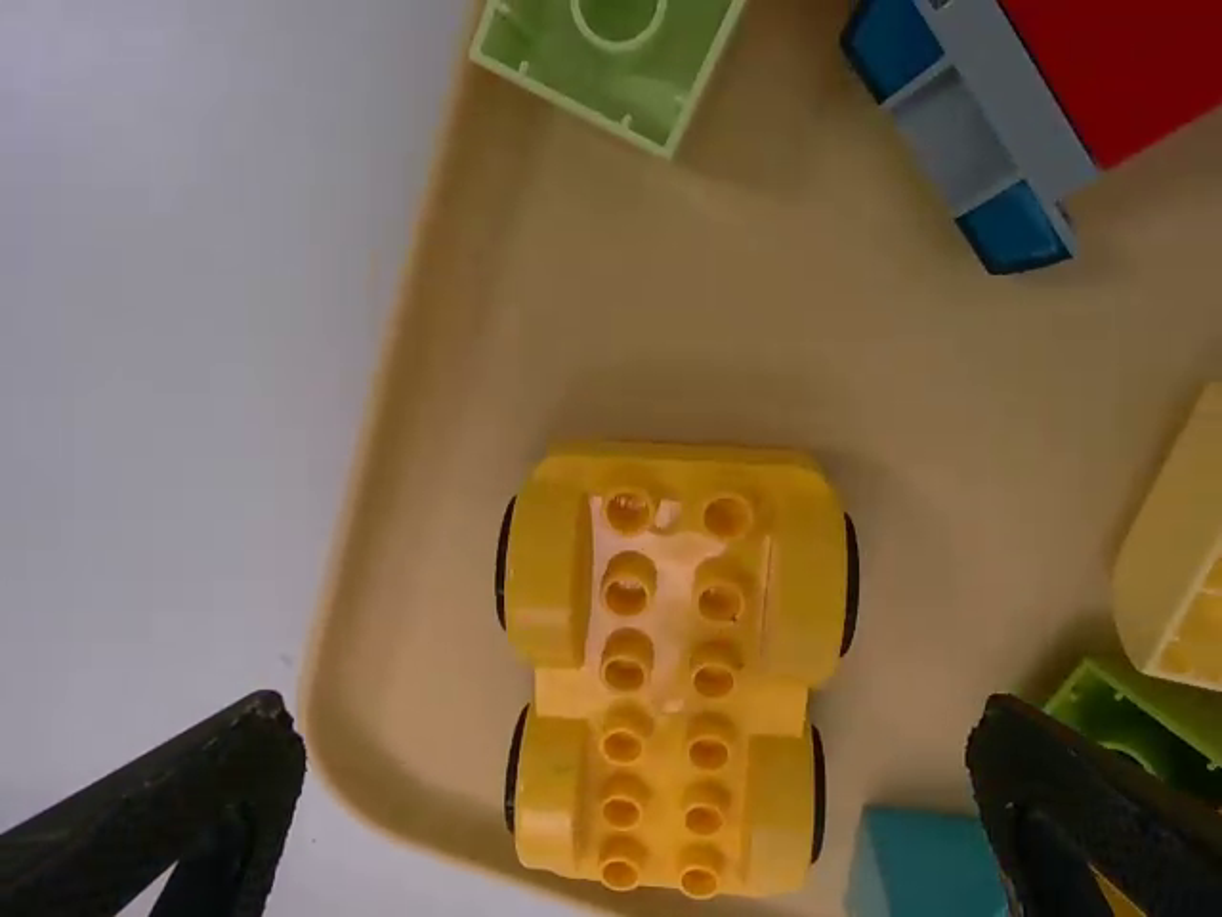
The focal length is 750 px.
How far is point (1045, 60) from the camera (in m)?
0.10
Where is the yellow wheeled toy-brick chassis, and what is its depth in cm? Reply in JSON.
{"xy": [669, 661], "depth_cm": 14.0}
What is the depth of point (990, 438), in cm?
14.1
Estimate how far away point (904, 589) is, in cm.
15.3
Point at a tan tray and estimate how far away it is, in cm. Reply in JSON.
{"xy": [726, 323], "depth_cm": 13.9}
